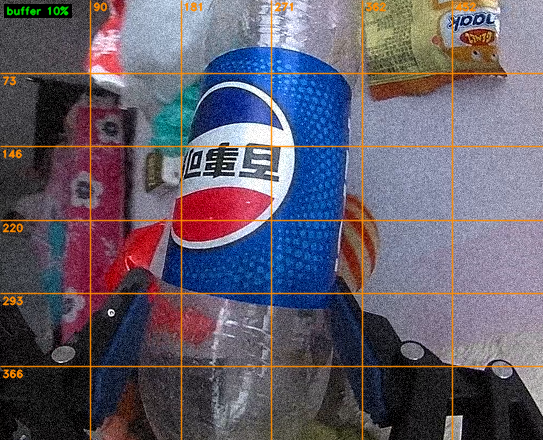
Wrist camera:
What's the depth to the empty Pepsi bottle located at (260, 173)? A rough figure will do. It's about 4 inches away.
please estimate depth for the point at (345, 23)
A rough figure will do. Approximately 5 inches.
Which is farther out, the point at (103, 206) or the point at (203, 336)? It would be the point at (103, 206).
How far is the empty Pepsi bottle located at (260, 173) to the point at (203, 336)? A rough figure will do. 2 inches or so.
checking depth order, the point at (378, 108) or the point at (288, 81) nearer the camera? The point at (288, 81), by the look of it.
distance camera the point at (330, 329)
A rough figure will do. Looks like 4 inches.
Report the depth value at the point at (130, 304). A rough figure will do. Depth: 4 inches.
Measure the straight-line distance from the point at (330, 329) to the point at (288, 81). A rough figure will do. Estimated: 3 inches.
